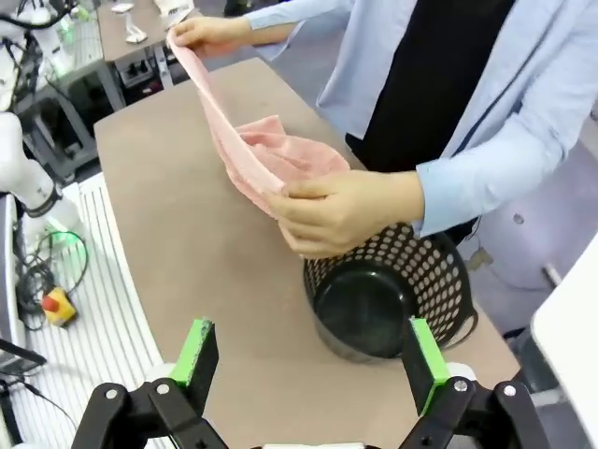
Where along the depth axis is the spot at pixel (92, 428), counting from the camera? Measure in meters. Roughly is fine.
Around 0.07 m.
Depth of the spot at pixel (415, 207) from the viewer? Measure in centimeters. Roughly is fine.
Around 37 cm.
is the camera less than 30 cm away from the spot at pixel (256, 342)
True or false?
False.
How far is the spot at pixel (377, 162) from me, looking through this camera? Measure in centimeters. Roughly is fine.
Around 78 cm.
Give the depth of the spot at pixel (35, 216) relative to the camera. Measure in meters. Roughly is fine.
Around 0.75 m.
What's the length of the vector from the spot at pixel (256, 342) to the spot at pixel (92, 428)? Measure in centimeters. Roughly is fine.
Around 55 cm.
